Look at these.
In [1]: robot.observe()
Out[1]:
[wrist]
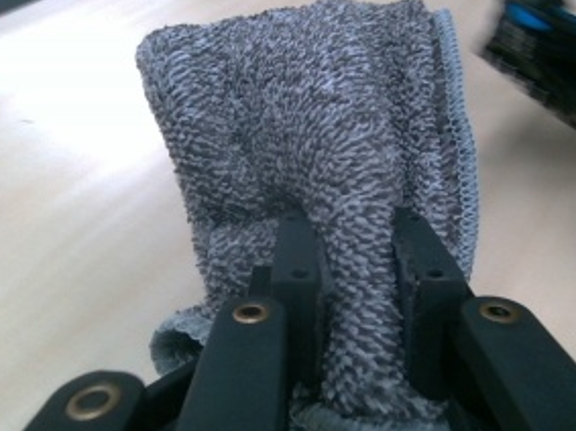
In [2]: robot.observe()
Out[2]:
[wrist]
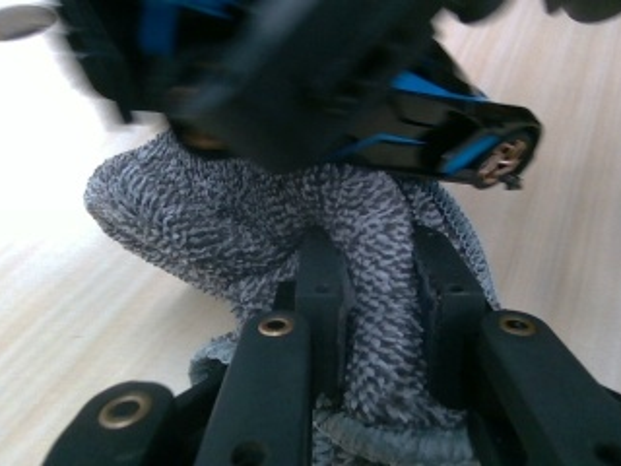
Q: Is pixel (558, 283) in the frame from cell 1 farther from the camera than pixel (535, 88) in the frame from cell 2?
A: No.
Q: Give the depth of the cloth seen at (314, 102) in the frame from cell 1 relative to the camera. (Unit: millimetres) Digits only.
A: 108
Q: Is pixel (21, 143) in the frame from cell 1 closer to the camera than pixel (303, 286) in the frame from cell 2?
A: No.
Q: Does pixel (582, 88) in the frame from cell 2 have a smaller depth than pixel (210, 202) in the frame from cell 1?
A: No.
